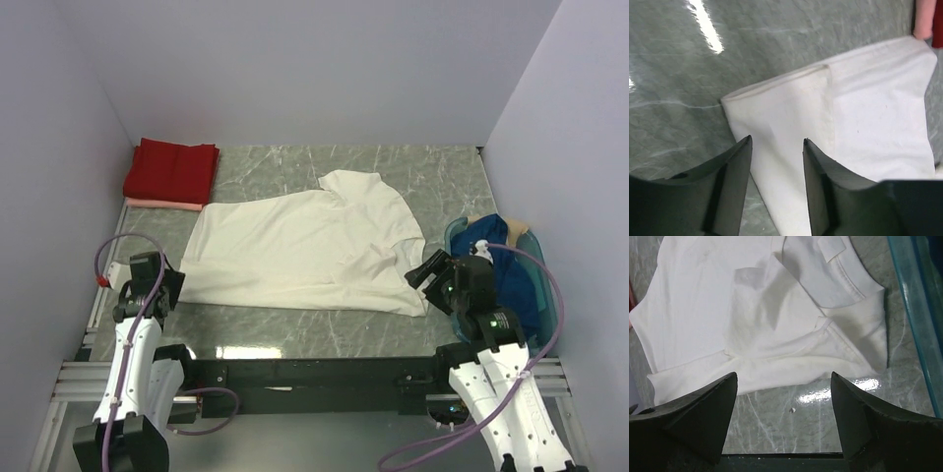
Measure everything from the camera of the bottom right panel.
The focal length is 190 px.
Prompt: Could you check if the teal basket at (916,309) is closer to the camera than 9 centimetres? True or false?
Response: False

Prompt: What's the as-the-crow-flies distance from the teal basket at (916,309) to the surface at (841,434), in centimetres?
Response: 15.7 centimetres

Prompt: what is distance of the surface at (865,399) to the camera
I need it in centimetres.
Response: 9.1 centimetres

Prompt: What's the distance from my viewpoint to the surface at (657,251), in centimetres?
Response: 45.0 centimetres

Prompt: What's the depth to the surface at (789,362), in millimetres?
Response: 296 millimetres

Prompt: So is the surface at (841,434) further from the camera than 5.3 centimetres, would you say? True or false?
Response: True

